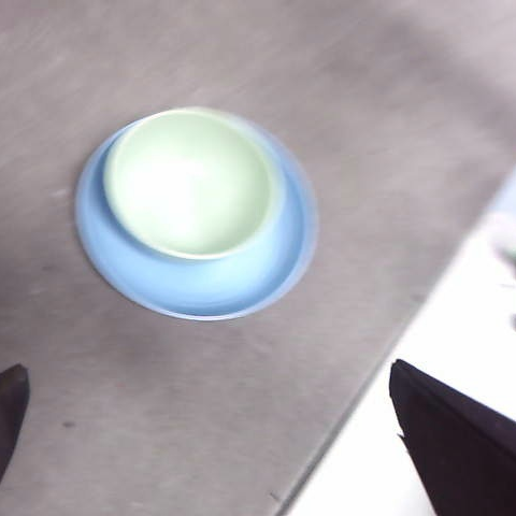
Straight-line range from the fingertips to the blue plate at pixel 235,285: 29.4 cm.
The scene depth at the green bowl at pixel 195,188 is 45.1 cm.
The lateral move that lines the hand up with the green bowl at pixel 195,188 is 1.6 cm to the left.
